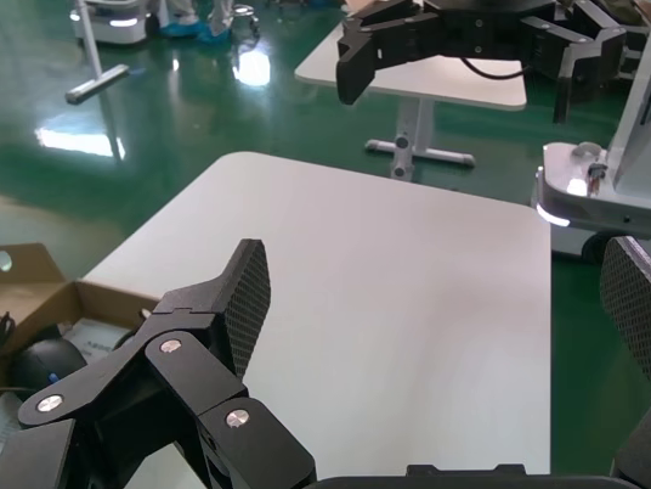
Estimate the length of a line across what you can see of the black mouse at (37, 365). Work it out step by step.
True size ≈ 7.3 cm
Endpoints: (8, 382), (74, 346)
Size in the image = √((74 − 8)² + (382 − 346)²) = 75 px
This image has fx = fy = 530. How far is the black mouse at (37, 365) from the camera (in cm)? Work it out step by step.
Depth = focal length × true size ÷ size in the image = 530 × 7.3 ÷ 75 = 51.6 cm
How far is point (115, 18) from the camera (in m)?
3.483
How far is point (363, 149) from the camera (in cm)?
263.6
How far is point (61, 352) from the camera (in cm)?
52.9
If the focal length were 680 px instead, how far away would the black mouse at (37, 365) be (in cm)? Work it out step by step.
Depth = focal length × true size ÷ size in the image = 680 × 7.3 ÷ 75 = 66.2 cm
